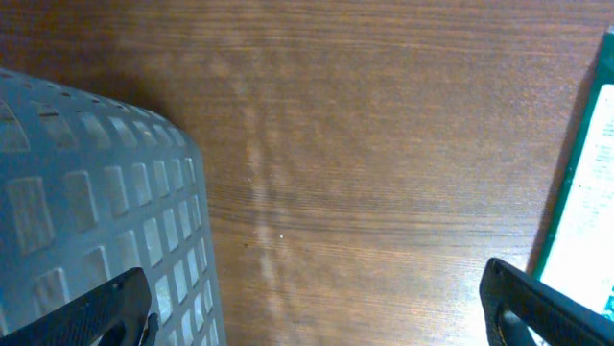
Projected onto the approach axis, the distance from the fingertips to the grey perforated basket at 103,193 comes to 6 centimetres.
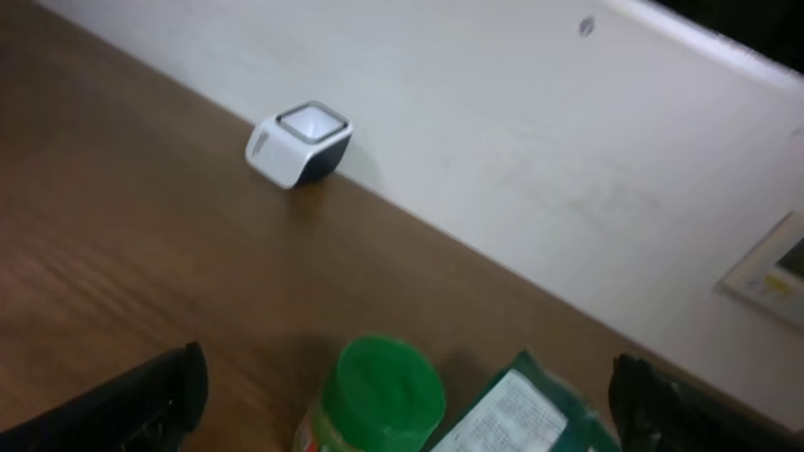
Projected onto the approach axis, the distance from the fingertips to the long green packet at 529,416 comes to 13 centimetres.
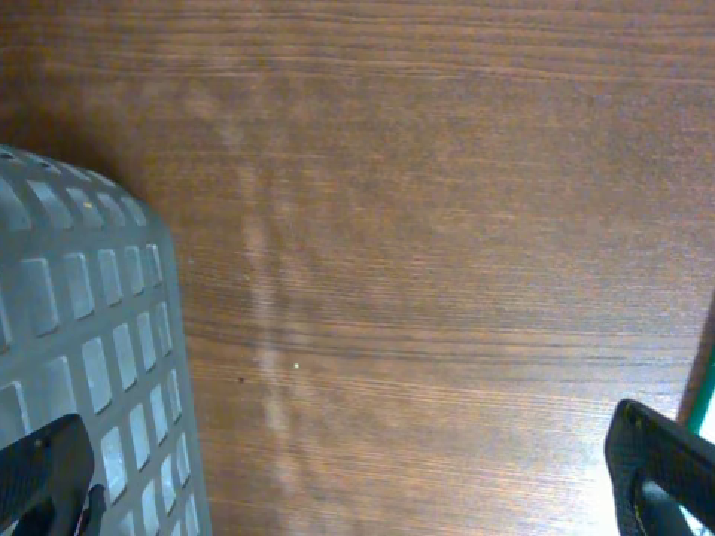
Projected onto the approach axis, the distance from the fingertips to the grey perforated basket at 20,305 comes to 6 centimetres.
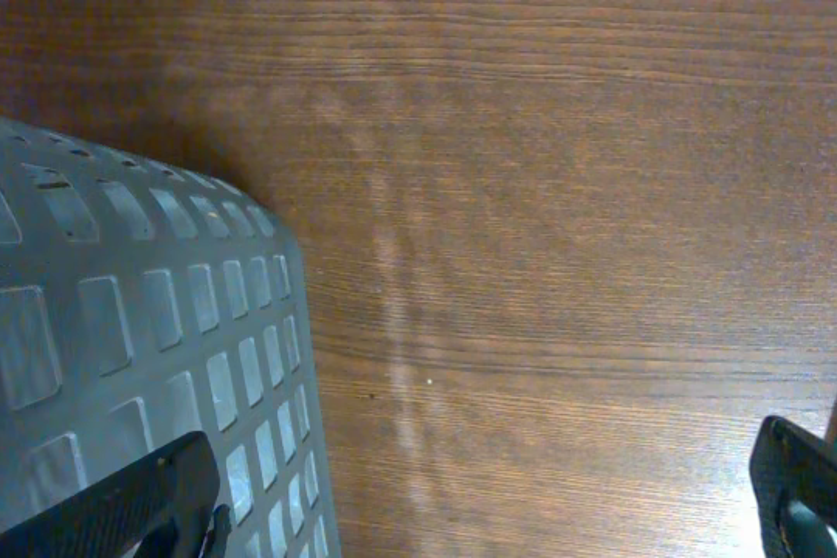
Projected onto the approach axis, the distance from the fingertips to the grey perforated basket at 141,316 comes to 6 centimetres.
